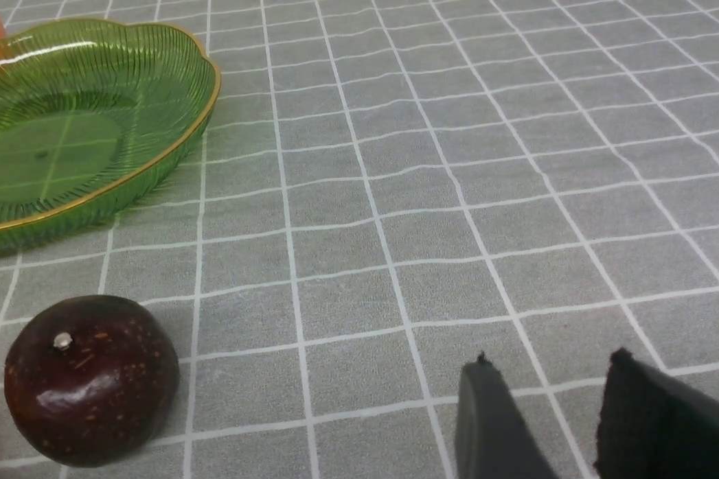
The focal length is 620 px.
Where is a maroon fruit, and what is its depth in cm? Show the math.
Position in the image: (91, 377)
Edges: (48, 307), (133, 451)
Size in the image = sqrt((133 - 48)^2 + (451 - 307)^2) = 167 px
Real size ≈ 6.4 cm
Distance = focal length * real size / size in the image = 620 * 6.4 / 167 = 23.8 cm
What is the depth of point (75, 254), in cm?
34.5
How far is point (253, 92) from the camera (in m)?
0.464
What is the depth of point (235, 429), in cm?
25.4
